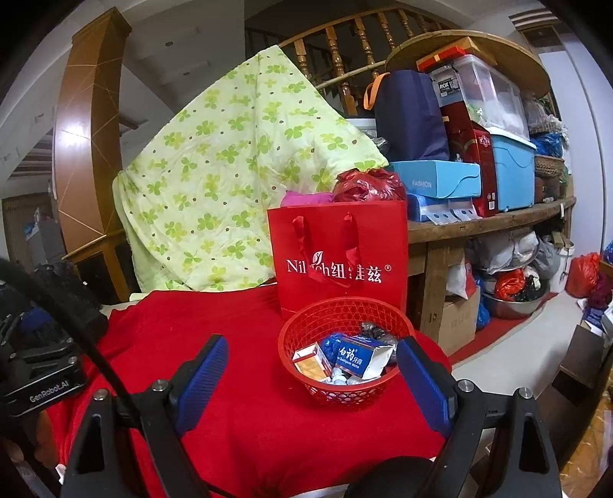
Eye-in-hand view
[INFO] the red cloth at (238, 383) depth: 48 cm
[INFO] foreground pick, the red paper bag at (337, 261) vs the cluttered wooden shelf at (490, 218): the red paper bag
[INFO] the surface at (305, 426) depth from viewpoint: 36 cm
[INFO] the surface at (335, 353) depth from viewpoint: 43 cm
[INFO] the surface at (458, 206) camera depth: 65 cm
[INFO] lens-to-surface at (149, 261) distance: 115 cm
